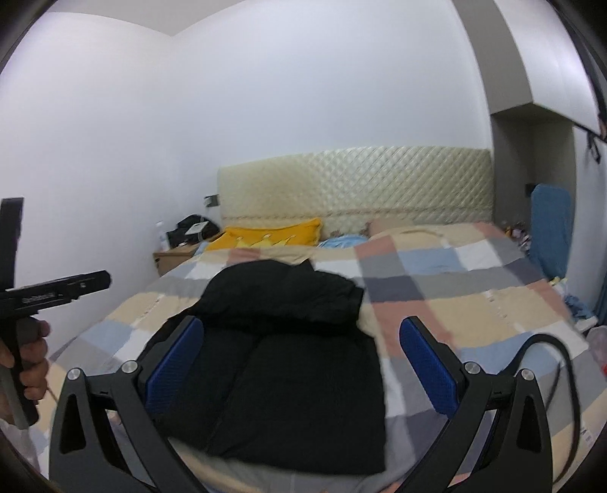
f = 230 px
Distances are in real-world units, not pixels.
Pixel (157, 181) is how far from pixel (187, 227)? 17.4 inches
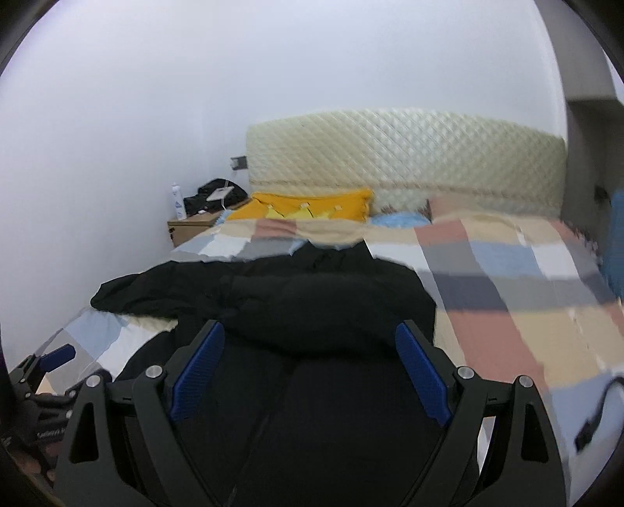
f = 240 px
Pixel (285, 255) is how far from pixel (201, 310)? 11.1 inches
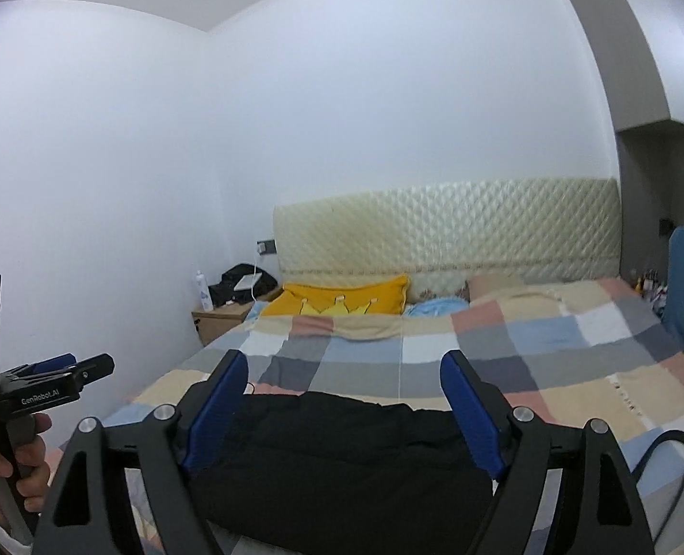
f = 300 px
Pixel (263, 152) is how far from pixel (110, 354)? 53.5 inches
